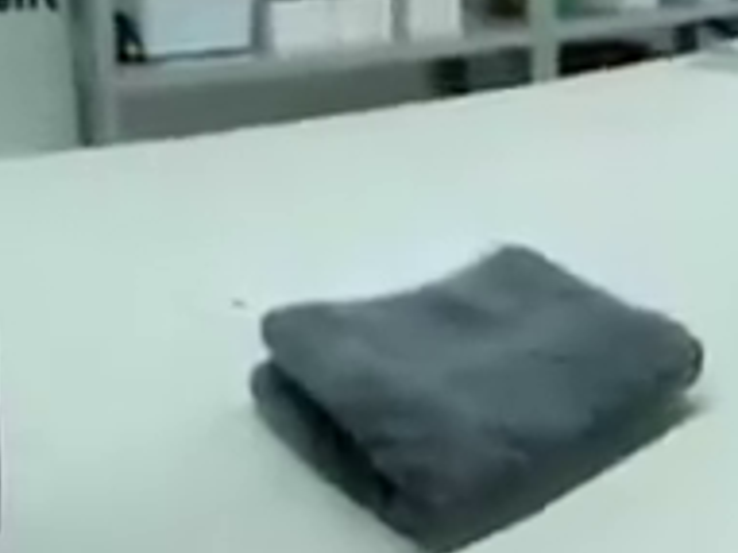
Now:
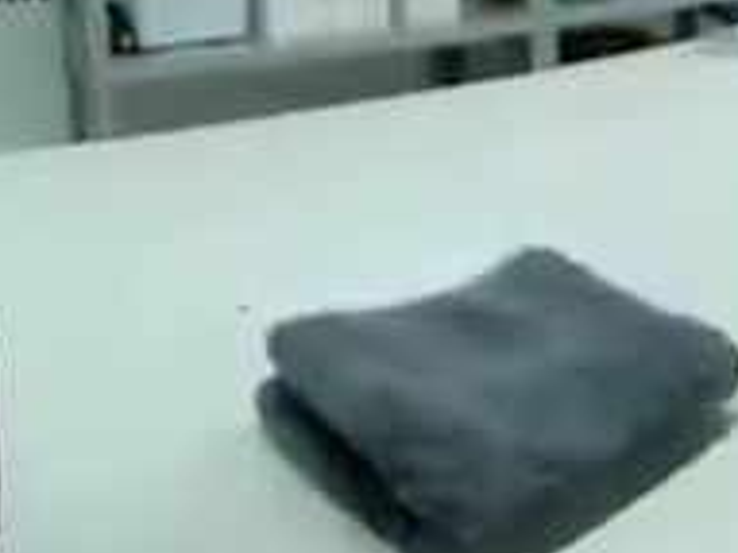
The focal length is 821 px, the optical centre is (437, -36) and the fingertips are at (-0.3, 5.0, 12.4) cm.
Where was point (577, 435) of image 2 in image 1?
[543, 414]
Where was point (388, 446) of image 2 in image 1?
[366, 419]
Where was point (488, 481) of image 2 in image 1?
[456, 451]
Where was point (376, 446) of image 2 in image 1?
[356, 419]
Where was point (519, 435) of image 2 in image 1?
[489, 412]
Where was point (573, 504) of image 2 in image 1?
[536, 477]
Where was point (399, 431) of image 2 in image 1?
[377, 405]
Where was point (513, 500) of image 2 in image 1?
[479, 470]
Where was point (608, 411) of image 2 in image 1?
[573, 395]
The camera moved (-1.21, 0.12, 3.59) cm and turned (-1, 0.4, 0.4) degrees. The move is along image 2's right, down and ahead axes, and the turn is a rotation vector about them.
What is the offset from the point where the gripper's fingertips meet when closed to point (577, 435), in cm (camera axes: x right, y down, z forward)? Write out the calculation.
Match in image 1: (543, 414)
Lens distortion: too large to triangulate
Estimated depth ≈ 31.1 cm
Right of the camera ≈ 6.1 cm
Down from the camera ≈ 20.5 cm
From the fingertips = (right, down, depth) − fingertips = (6.1, 20.5, 31.1) − (-0.3, 5.0, 12.4) = (6.4, 15.5, 18.7) cm
Between the fingers? no
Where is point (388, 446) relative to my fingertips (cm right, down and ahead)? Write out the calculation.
Match in image 1: (366, 419)
Lens distortion: too large to triangulate
Estimated depth ≈ 30.1 cm
Right of the camera ≈ -2.1 cm
Down from the camera ≈ 20.2 cm
From the fingertips = (right, down, depth) − fingertips = (-2.1, 20.2, 30.1) − (-0.3, 5.0, 12.4) = (-1.8, 15.2, 17.7) cm
Between the fingers? no
